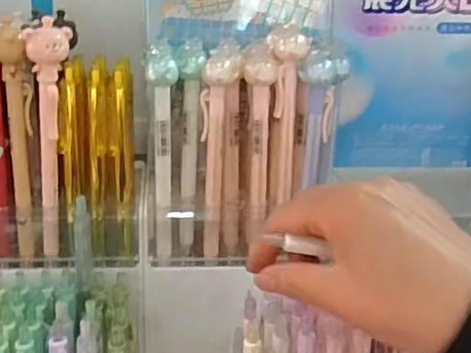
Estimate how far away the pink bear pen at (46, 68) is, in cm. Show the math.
Edges: (46, 15), (46, 256)
Real size across the line of sight ≈ 15.2 cm
Size in the image = 256 - 15 = 241 px
Focal length ≈ 600 px
Depth = focal length · real size / size in the image = 600 · 15.2 / 241 = 37.8 cm
